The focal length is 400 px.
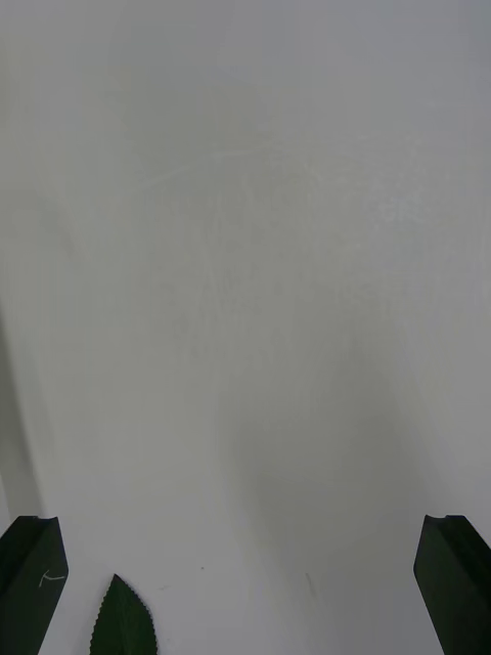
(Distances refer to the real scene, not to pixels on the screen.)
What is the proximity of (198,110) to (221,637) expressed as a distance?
38.5 cm

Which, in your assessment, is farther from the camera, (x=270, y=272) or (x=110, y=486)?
(x=270, y=272)

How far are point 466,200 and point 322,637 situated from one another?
0.360 metres

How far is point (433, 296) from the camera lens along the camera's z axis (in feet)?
1.061

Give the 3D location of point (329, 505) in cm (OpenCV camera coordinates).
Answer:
(6.4, 13.1, 29.5)

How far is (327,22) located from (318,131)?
0.326 feet

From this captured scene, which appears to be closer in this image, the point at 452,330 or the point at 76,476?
the point at 76,476

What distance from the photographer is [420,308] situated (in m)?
0.321

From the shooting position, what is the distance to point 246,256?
0.993 feet

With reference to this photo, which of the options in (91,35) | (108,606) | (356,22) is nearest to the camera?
(108,606)

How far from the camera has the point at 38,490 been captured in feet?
0.874

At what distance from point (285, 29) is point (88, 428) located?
0.349 meters

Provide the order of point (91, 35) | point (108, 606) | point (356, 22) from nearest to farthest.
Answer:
point (108, 606)
point (91, 35)
point (356, 22)

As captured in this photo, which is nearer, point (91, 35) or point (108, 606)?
point (108, 606)

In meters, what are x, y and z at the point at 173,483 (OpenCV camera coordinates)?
(-0.049, 0.109, 0.280)

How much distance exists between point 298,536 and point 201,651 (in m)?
0.100

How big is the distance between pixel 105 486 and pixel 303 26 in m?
0.391

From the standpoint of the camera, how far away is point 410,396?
31.2cm

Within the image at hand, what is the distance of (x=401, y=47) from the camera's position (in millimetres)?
341

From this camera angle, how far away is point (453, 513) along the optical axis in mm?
309

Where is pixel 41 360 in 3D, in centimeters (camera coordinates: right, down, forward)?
(-13.8, 2.3, 27.4)

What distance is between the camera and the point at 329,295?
31.0 cm

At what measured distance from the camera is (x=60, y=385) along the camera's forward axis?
275 mm
